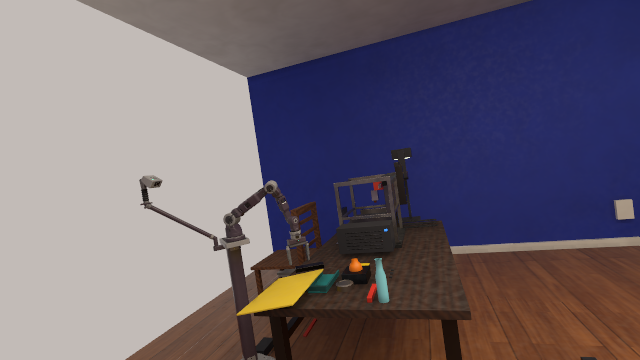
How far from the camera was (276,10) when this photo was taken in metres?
3.075

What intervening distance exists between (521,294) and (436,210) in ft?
5.205

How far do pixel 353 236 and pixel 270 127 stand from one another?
3.238 m

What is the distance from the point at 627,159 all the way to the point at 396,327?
337.6cm

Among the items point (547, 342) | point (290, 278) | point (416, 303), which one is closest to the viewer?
point (416, 303)

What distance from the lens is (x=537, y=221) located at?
3.814 m

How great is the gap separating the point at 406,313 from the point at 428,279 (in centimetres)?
32.7

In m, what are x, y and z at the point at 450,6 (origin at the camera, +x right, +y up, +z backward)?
(1.502, 1.996, -3.524)

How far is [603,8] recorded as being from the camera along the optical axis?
346.0 centimetres

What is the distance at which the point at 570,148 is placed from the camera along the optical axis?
143.81 inches

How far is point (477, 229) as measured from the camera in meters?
4.034

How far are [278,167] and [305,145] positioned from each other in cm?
57.4

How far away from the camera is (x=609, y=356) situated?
1828mm

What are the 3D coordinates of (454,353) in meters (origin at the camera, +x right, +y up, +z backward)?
(0.544, -0.702, -1.239)

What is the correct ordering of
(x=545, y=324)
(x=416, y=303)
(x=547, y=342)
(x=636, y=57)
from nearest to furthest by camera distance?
(x=416, y=303) < (x=547, y=342) < (x=545, y=324) < (x=636, y=57)

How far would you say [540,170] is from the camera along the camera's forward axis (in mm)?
3765

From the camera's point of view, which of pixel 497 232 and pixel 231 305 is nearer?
pixel 231 305

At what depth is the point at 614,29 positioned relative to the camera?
3444 millimetres

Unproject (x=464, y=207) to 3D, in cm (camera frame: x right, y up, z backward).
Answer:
(191.8, -36.5, -406.4)

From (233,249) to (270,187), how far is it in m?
0.532

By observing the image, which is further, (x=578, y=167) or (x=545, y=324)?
(x=578, y=167)

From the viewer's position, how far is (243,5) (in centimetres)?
290.4

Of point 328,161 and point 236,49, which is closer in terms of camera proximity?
point 236,49
